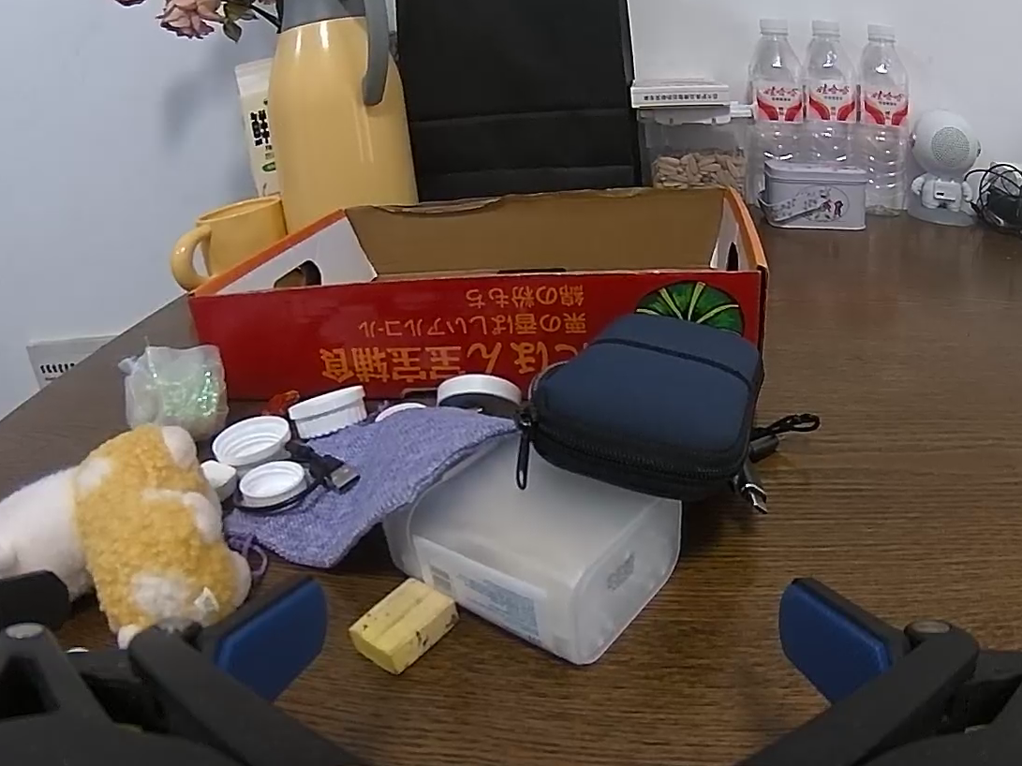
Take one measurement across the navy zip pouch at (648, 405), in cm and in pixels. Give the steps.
Real size ≈ 7.3 cm
Edge pixels: (530, 394), (753, 415)
Apparent size = √((753 - 530)² + (415 - 394)²) = 224 px
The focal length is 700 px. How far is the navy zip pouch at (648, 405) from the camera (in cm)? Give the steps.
Distance from the camera = focal length × real size / apparent size = 700 × 7.3 / 224 = 22.8 cm
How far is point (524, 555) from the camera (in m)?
0.201
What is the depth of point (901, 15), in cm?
64.2
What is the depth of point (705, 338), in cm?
28.9
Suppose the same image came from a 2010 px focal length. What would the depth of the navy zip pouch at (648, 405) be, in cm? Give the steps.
Distance from the camera = focal length × real size / apparent size = 2010 × 7.3 / 224 = 65.5 cm
